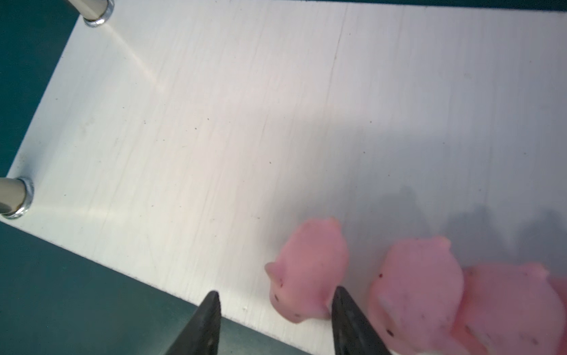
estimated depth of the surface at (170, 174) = 15 cm
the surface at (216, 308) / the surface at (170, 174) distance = 9 cm
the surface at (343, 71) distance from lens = 14 cm
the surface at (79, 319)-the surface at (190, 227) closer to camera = the surface at (190, 227)
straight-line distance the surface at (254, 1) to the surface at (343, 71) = 9 cm
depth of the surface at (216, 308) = 9 cm
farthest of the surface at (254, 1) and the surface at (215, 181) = the surface at (254, 1)
